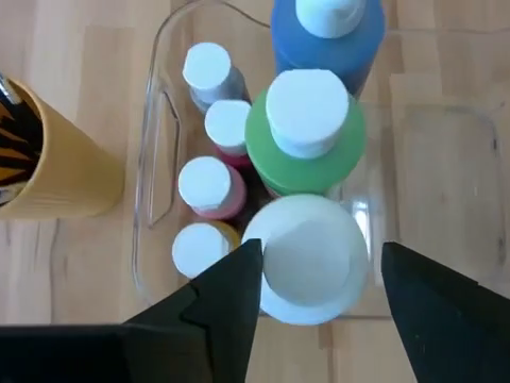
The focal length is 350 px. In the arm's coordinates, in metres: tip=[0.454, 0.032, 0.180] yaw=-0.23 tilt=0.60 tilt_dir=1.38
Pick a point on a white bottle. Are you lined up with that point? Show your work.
White bottle: pixel (310, 265)
Spot straight below the gripper: (323, 255)
Gap right in the image ≈ -0.004 m
Gap up in the image ≈ -0.004 m
Image right, in the arm's axes = (cos(yaw), sin(yaw)) = (cos(-0.23), sin(-0.23)) = (0.974, -0.228)
Image up, in the arm's axes = (-sin(yaw), cos(yaw)) = (0.228, 0.974)
Move = gap right * image right + gap up * image up = -0.004 * (0.974, -0.228) + (-0.004) * (0.228, 0.974) = (-0.005, -0.003) m
Goal = tip + move = (0.454, 0.032) + (-0.005, -0.003) = (0.449, 0.029) m
Distance to move = sqrt((-0.005)^2 + (-0.003)^2) = 0.006 m
Lined up (within 0.02 m)? 0.006 < 0.02, so yes
